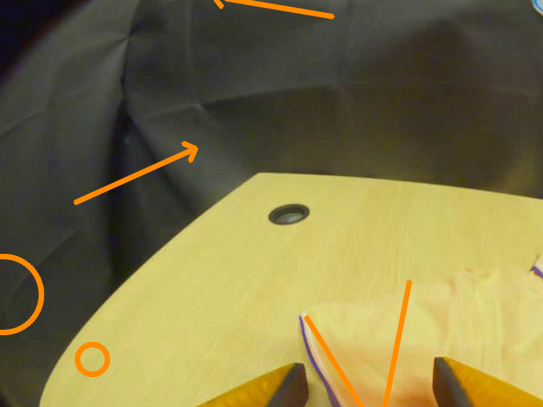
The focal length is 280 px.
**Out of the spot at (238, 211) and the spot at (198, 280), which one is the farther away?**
The spot at (238, 211), it's more distant.

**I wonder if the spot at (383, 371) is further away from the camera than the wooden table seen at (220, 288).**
No

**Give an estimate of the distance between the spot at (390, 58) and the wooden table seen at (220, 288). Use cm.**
About 40.2 cm apart.

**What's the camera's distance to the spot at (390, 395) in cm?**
12.2 cm from the camera.

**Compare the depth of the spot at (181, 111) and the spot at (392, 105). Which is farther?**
Probably the spot at (181, 111).

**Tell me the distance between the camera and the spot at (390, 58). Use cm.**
Somewhere near 33.0 cm.

